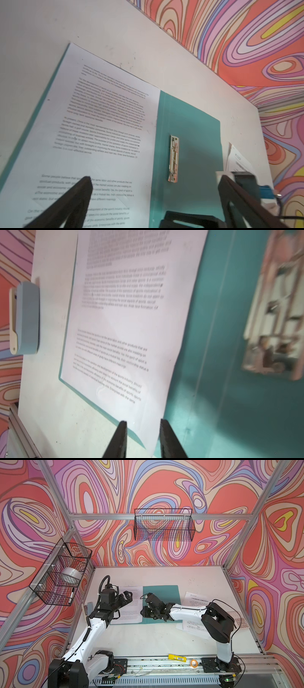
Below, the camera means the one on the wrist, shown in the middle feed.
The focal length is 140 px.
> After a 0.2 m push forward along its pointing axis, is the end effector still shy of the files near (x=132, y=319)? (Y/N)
N
